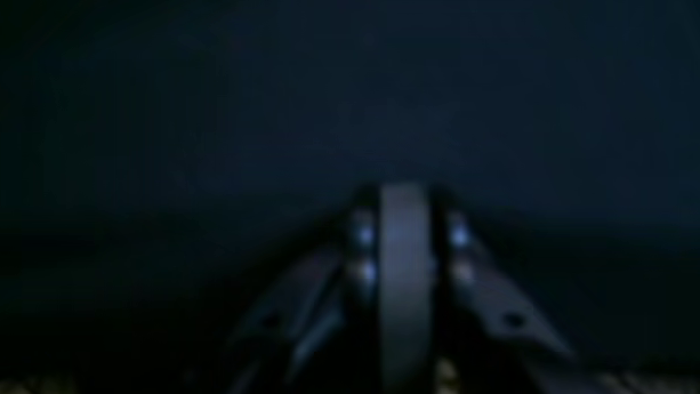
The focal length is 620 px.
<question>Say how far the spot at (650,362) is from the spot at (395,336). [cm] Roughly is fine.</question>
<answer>roughly 6cm</answer>
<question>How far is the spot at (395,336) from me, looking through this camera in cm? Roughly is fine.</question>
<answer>About 10cm from the camera.</answer>
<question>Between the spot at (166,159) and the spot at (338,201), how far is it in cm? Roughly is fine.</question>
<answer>I get 4cm.</answer>
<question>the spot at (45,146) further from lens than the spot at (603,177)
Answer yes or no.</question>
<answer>Yes.</answer>
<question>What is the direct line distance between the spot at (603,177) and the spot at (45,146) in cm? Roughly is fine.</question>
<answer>My estimate is 13cm.</answer>
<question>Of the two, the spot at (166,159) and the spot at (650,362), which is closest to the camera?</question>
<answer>The spot at (650,362) is nearer the lens.</answer>
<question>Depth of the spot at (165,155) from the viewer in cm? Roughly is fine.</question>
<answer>Depth: 15cm.</answer>
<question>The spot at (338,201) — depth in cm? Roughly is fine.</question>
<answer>About 14cm from the camera.</answer>
